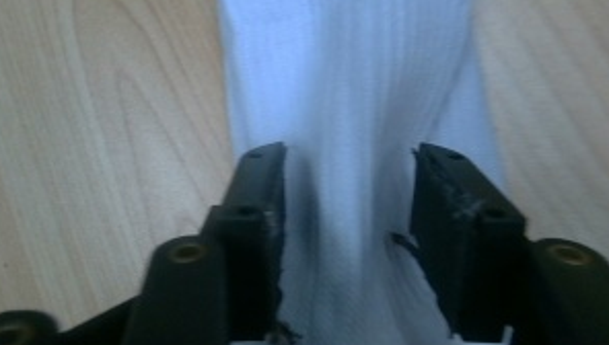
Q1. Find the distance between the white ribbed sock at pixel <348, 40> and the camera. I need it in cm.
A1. The depth is 10.0 cm.

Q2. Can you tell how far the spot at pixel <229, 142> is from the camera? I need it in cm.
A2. The camera is 13.0 cm from the spot at pixel <229, 142>.

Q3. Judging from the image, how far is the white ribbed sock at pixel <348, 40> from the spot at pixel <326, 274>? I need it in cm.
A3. approx 5.2 cm

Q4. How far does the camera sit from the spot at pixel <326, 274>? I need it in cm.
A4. The depth is 9.1 cm.

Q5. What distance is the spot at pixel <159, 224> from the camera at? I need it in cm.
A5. Estimated at 12.8 cm.

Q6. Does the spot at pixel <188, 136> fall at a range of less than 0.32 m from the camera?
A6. Yes.

